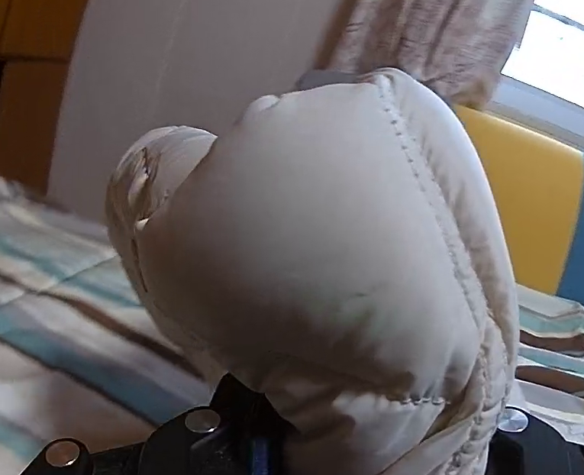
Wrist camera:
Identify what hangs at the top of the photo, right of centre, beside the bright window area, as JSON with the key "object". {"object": "curtain"}
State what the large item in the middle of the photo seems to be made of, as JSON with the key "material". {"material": "padded fabric"}
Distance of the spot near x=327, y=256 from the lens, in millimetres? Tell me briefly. Around 74 millimeters.
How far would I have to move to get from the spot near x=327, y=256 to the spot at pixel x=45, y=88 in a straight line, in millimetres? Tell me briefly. They're about 1761 millimeters apart.
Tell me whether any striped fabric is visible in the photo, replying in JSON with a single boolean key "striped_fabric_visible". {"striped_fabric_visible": true}
